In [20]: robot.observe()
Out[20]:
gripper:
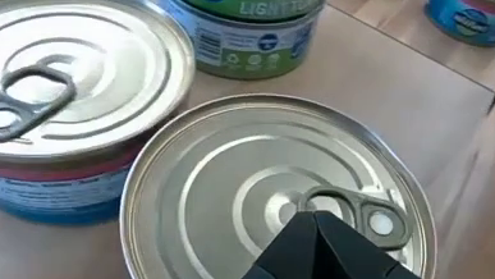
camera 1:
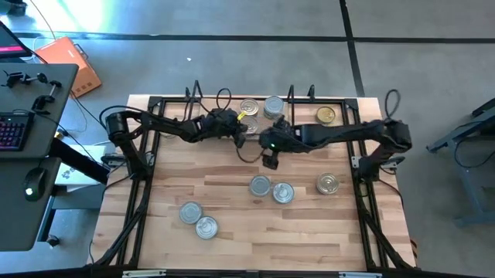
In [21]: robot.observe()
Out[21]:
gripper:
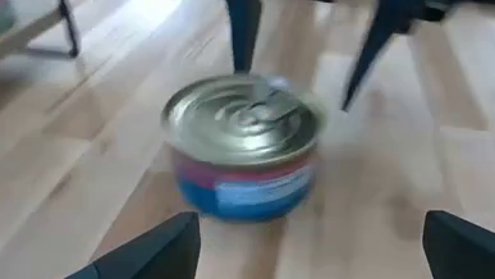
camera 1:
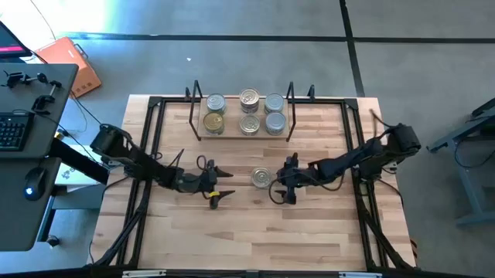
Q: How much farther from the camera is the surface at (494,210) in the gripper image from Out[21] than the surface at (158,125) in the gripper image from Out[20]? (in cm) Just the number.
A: 8.9
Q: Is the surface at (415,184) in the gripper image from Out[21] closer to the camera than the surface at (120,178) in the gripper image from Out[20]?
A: No
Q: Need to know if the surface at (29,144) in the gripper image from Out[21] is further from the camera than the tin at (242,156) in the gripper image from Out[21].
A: Yes
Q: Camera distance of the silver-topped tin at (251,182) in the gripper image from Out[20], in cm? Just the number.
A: 11.9
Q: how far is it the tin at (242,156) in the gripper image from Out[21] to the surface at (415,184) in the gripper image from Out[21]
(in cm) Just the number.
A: 11.0
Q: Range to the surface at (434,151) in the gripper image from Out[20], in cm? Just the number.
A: 19.4
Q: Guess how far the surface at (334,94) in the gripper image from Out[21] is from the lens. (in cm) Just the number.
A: 32.0
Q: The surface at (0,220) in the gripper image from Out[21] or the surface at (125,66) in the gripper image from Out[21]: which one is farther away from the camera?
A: surface at (125,66) in the gripper image from Out[21]
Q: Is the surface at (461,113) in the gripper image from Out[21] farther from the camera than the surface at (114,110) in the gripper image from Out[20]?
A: Yes
